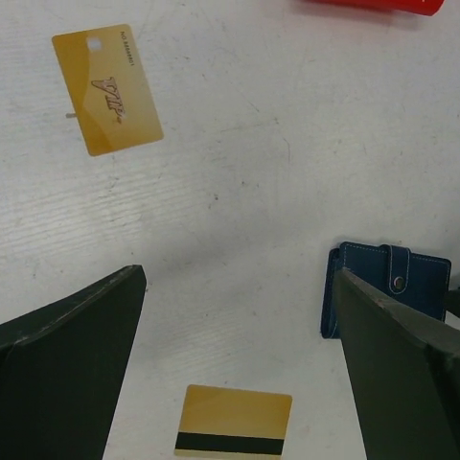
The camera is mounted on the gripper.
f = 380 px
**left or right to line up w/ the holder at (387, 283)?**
Right.

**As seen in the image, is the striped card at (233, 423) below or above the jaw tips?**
Below.

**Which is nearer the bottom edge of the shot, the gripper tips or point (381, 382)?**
Point (381, 382).

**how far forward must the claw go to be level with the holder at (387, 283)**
~0.080 meters.

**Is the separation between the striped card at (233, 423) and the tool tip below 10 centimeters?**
No.

